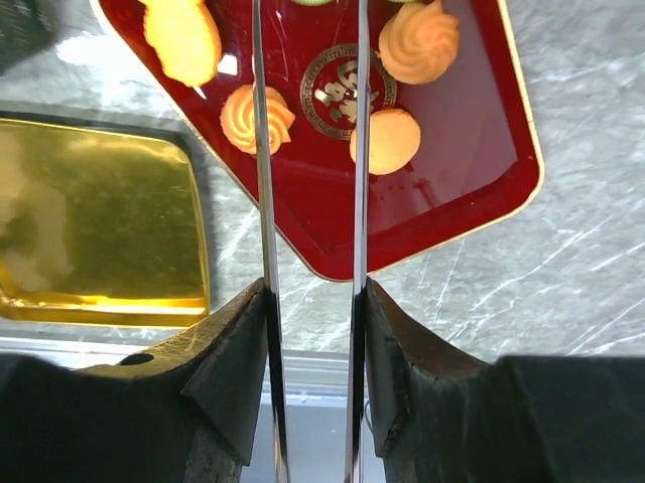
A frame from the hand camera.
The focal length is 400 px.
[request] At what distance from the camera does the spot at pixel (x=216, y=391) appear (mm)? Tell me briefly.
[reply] It's roughly 79 mm from the lens.
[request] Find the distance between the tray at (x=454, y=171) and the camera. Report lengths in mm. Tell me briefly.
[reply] 262 mm, roughly.
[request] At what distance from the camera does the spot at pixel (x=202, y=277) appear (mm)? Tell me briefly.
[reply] I'd say 315 mm.
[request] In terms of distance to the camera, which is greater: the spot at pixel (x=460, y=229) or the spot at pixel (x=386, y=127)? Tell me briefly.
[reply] The spot at pixel (x=460, y=229).
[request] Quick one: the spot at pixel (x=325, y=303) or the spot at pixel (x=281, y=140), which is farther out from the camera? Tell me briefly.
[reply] The spot at pixel (x=325, y=303), it's more distant.
